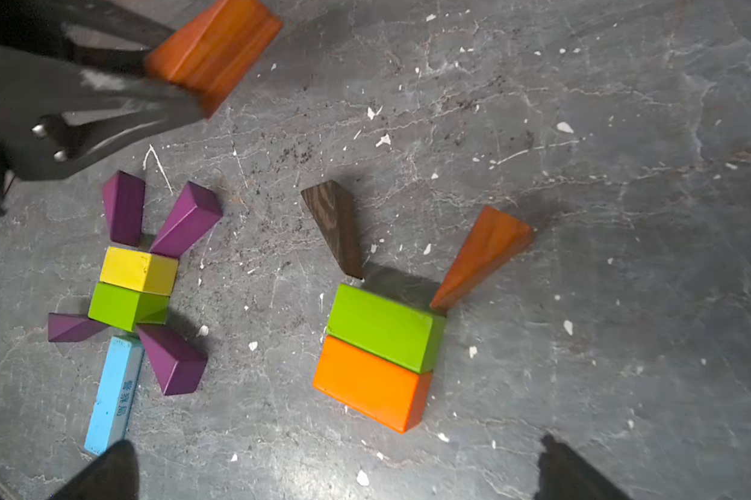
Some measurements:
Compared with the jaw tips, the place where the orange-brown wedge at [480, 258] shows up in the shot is higher.
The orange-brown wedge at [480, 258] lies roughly 138mm from the fingertips.
